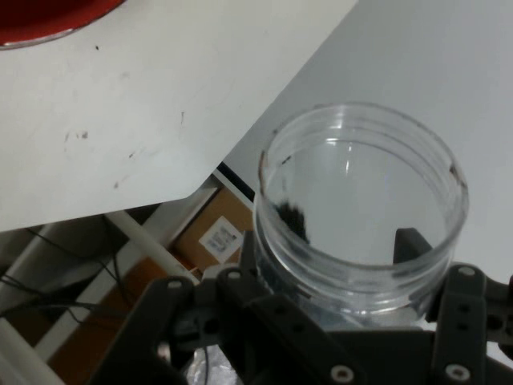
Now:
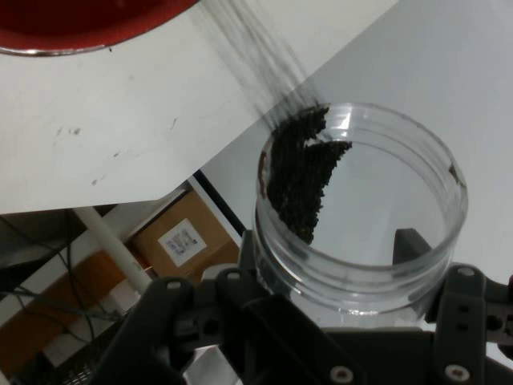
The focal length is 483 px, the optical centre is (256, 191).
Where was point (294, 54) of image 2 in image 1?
[294, 29]
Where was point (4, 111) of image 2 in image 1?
[5, 121]
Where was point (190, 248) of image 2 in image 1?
[230, 244]
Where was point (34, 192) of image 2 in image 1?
[57, 201]
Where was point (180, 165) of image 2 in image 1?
[201, 160]
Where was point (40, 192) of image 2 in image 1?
[63, 201]
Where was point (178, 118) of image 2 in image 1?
[186, 110]
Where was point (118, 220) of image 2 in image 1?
[156, 226]
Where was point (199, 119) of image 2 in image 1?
[209, 110]
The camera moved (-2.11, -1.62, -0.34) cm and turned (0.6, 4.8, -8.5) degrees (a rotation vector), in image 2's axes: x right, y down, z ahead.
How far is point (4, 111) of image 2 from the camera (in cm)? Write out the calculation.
In image 1: (5, 121)
Lens distortion: small
Without the rotation = (5, 121) rotated by (-0.6, -4.8, 8.5) degrees = (-35, 82)
Disparity in x = -35 - 4 = -39 px
Pixels from centre = -35 - 256 = -291 px
Depth = (focal length · move right - pixels from centre · move ahead) / disparity = (483 · (-2.11) - (-291) · (-0.34)) / (-39) = (-1019.13 - 98.94) / (-39) = -1118.07 / (-39) = 28.7 cm
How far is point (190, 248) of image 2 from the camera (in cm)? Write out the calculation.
In image 1: (230, 244)
Lens distortion: small
Without the rotation = (230, 244) rotated by (-0.6, -4.8, 8.5) degrees = (181, 242)
Disparity in x = 181 - 190 = -9 px, too small to triangulate
Estimated depth ≈ 124.7 cm
